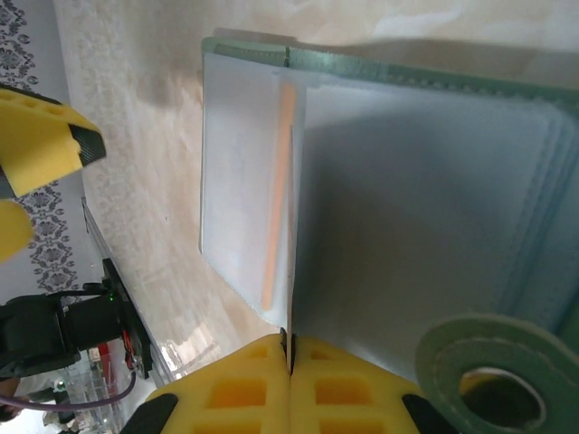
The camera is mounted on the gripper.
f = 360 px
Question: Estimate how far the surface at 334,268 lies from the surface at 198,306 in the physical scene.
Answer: Approximately 0.158 m

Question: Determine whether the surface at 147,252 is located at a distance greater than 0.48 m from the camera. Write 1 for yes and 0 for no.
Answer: 0

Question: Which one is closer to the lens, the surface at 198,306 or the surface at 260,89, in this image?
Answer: The surface at 260,89

